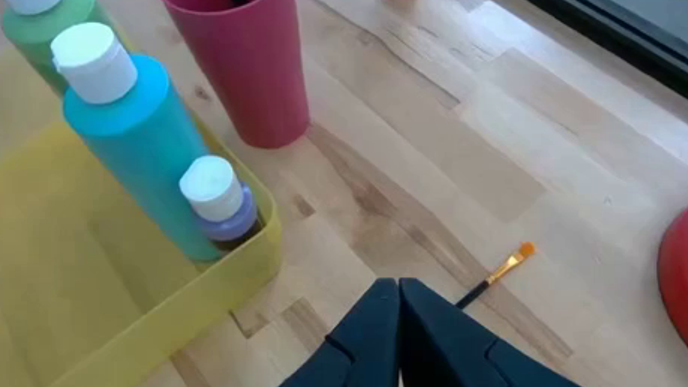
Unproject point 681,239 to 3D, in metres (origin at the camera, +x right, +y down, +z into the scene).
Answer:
(0.203, 0.027, 0.284)

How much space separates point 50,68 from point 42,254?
147mm

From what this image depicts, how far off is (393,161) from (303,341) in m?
0.143

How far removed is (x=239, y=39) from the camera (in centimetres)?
27.6

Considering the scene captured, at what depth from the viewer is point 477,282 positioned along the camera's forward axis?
30.3cm

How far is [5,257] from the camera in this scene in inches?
13.69

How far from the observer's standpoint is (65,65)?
20.0 centimetres

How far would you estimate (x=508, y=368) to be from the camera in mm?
65

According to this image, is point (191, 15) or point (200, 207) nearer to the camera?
point (200, 207)

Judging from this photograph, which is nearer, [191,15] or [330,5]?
[191,15]

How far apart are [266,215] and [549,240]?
182 millimetres

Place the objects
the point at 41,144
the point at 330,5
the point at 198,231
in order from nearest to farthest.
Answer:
the point at 198,231 → the point at 41,144 → the point at 330,5

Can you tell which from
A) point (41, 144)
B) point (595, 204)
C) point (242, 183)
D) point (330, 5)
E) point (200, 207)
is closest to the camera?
point (200, 207)

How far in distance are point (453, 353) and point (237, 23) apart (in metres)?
0.238

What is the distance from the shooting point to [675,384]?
0.259 meters

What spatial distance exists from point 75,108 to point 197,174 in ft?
0.192

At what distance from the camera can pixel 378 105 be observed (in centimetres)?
38.8

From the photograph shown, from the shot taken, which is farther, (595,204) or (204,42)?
(595,204)

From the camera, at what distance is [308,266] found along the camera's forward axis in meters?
0.321

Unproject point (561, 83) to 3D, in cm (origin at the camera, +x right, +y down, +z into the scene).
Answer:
(17.1, -8.6, 38.1)

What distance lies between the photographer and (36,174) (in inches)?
15.12

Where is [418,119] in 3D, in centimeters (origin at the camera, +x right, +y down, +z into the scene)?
(5.8, -5.6, 37.6)

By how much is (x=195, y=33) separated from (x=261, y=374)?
19.8 cm
